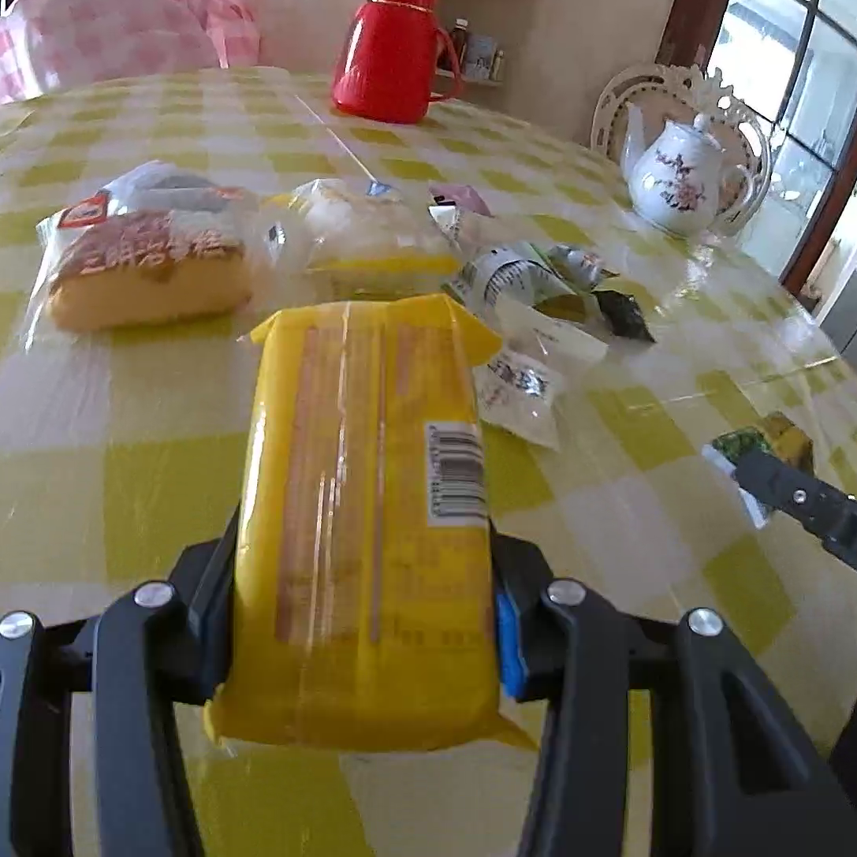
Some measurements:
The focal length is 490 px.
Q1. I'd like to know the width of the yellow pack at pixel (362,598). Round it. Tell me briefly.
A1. roughly 0.05 metres

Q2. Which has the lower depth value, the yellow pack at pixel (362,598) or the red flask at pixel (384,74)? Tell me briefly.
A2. The yellow pack, it seems.

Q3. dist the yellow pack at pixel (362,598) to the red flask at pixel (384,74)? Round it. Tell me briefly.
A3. Just about 0.65 metres.

